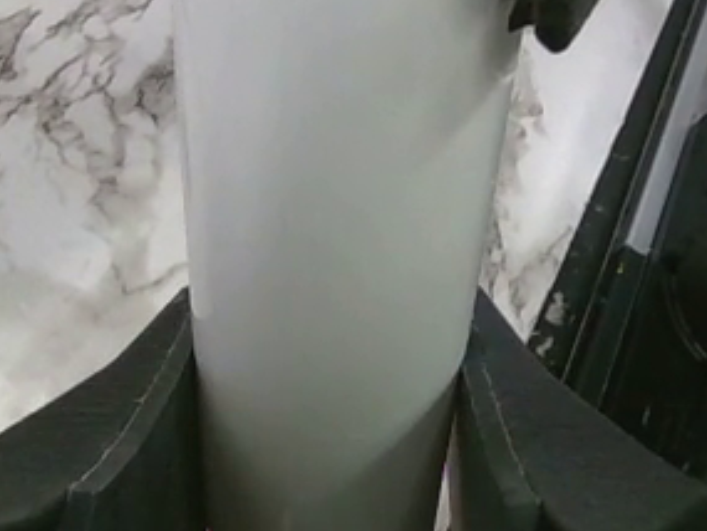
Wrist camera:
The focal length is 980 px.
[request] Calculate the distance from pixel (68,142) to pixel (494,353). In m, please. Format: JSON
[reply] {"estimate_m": 0.236}
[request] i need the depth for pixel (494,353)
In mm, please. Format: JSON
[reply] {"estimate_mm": 114}
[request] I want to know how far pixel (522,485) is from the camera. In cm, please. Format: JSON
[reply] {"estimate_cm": 7.7}
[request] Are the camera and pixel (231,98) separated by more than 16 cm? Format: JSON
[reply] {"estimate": false}
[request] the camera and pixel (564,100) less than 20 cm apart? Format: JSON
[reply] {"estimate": false}
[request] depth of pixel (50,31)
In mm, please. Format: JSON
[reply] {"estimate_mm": 334}
